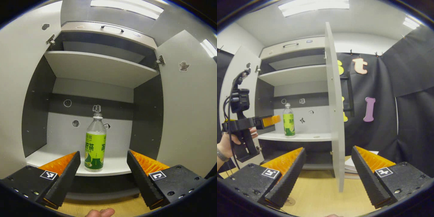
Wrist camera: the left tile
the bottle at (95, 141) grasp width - 5.5 centimetres
